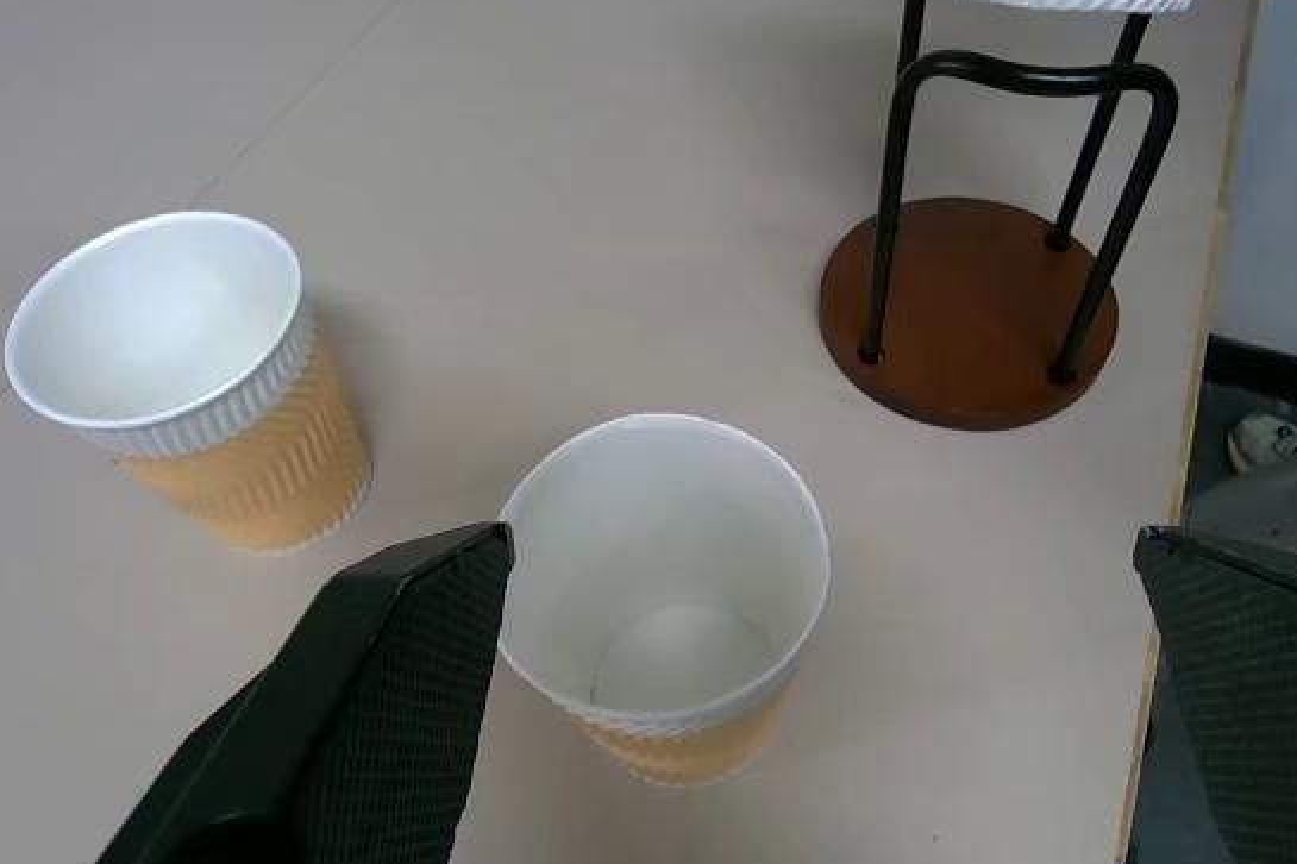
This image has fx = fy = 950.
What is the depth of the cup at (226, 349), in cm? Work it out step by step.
True size: about 7.3 cm
Edges: (138, 478), (293, 252)
Size in the image = sqrt((293 - 138)^2 + (478 - 252)^2) = 274 px
Depth = focal length * true size / size in the image = 950 * 7.3 / 274 = 25.3 cm
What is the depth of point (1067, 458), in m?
0.31
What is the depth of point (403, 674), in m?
0.07
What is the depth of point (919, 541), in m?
0.30
